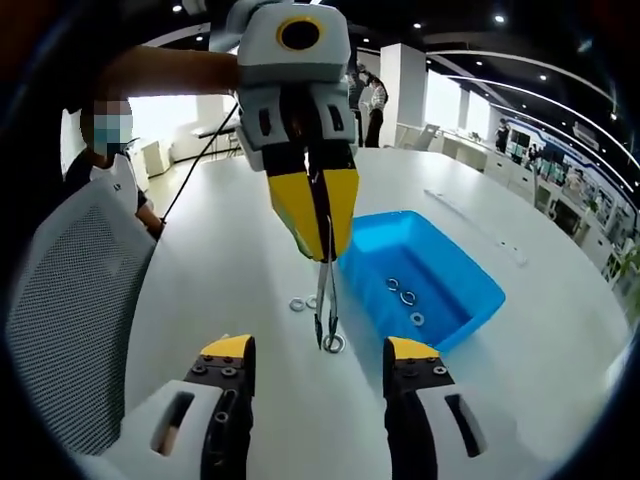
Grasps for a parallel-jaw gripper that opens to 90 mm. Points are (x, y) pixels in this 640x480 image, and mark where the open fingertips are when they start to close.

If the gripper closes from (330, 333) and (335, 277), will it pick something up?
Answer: Yes

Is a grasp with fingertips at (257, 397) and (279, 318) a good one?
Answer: No

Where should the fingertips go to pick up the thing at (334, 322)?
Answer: [[285, 289], [368, 317]]

